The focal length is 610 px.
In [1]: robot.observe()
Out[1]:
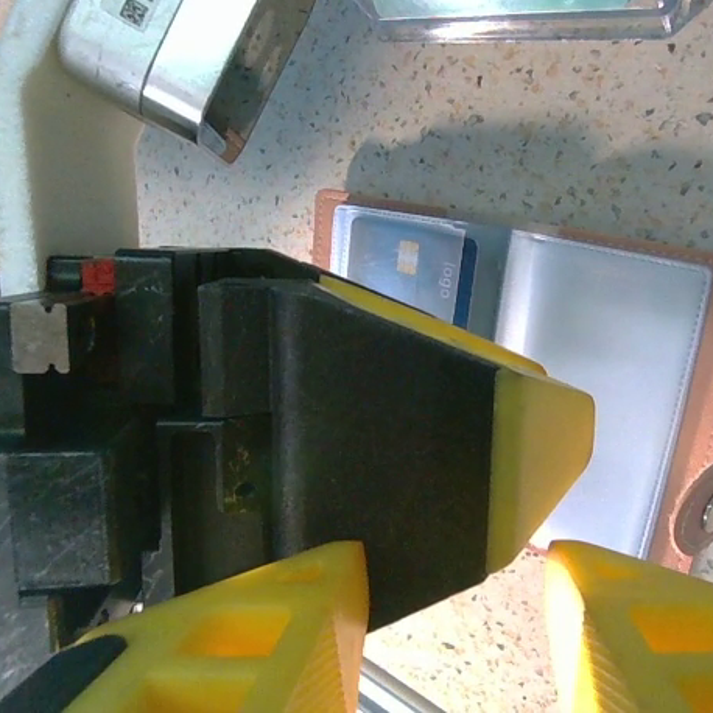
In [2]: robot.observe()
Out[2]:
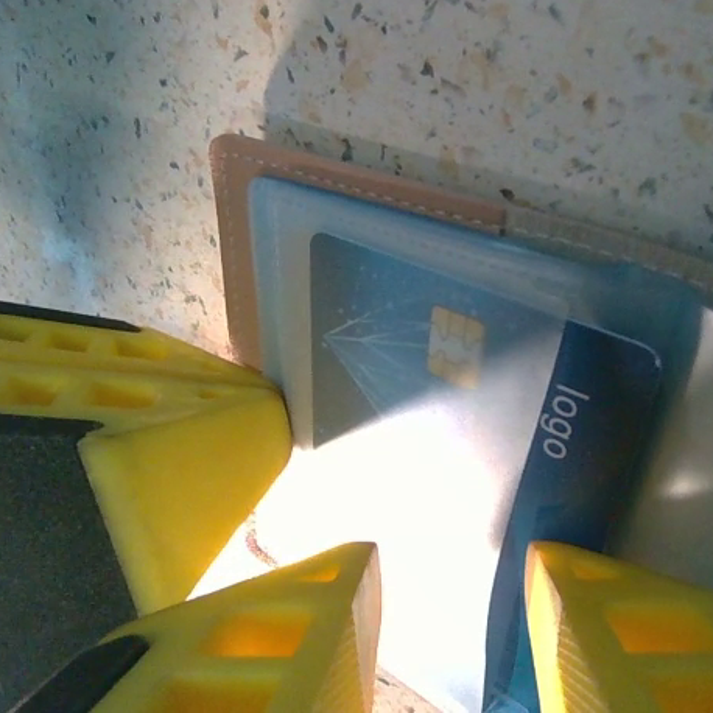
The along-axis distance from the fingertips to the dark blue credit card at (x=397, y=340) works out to 0.7 inches.
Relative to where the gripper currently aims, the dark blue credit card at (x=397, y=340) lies 0.4 inches to the left and 1.2 inches up.
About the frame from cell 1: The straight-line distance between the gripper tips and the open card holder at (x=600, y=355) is 3.9 inches.
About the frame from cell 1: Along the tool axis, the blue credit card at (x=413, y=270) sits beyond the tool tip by 5.0 inches.
